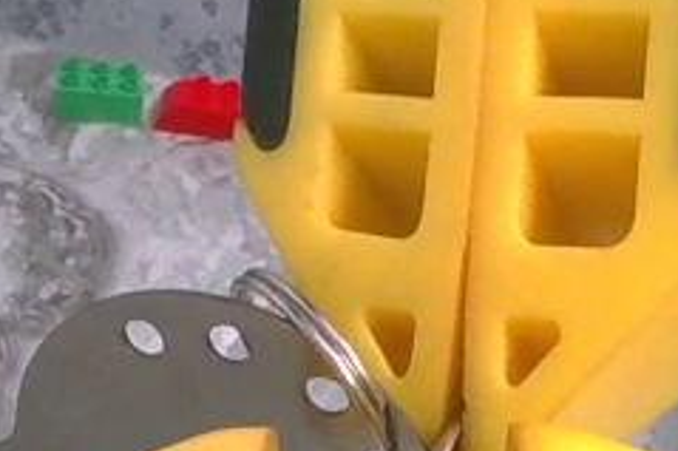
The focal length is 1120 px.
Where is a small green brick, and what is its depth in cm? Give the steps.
Pixel: (97, 92)
Opposite edges: (55, 88), (145, 94)
Apparent size = sqrt((145 - 55)**2 + (94 - 88)**2) = 90 px
Real size ~ 4.9 cm
Distance = focal length * real size / apparent size = 1120 * 4.9 / 90 = 61.0 cm
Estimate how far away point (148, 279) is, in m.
0.511
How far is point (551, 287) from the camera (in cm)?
9.6
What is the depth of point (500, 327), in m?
0.098
